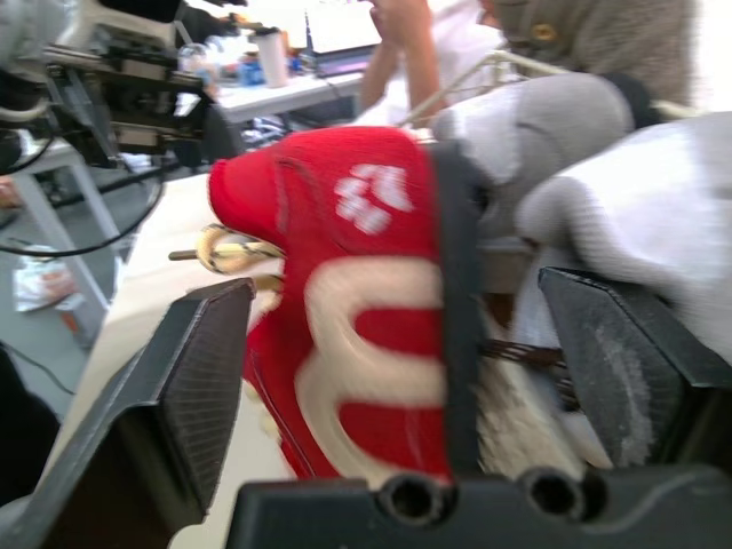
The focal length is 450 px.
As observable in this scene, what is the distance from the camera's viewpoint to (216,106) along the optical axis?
0.240m

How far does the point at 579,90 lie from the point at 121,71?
21.3 centimetres

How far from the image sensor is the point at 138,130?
0.248 metres

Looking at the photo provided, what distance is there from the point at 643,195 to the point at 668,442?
5.1cm

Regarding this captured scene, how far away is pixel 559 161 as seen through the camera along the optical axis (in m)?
0.136

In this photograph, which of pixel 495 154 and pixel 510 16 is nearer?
pixel 495 154

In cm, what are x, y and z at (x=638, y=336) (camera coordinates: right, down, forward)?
(4.2, 1.0, 6.8)

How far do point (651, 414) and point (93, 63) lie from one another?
26.3cm

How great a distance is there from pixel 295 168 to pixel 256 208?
1.5 cm

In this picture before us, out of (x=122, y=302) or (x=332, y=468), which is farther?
(x=122, y=302)

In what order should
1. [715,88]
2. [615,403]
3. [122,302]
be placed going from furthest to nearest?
[122,302] > [715,88] > [615,403]

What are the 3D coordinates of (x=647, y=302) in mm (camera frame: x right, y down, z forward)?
(47, 5, 73)

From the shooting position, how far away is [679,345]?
64 mm

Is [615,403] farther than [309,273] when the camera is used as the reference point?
No

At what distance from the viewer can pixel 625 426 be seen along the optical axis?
0.234 feet

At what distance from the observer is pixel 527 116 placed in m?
0.137

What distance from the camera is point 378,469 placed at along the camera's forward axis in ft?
0.394

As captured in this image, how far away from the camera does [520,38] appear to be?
220mm

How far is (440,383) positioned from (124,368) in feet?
0.242

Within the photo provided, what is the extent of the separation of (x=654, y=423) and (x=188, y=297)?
80 mm

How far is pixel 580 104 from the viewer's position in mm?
135

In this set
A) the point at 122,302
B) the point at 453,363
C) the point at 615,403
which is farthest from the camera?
the point at 122,302

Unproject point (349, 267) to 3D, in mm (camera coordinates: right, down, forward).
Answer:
(-4, -2, 115)
